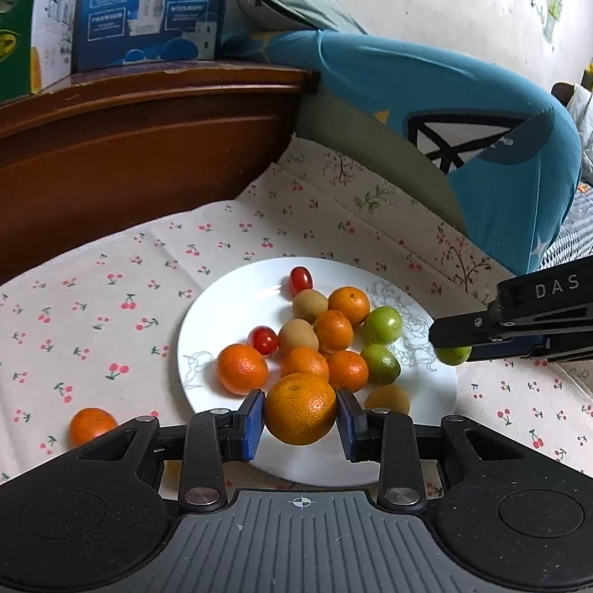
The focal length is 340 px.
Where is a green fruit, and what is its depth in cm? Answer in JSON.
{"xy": [384, 368], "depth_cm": 22.7}
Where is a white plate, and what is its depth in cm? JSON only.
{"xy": [247, 298], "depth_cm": 27.4}
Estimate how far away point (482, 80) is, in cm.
20.2
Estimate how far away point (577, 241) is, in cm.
53.6
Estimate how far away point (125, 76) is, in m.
0.22
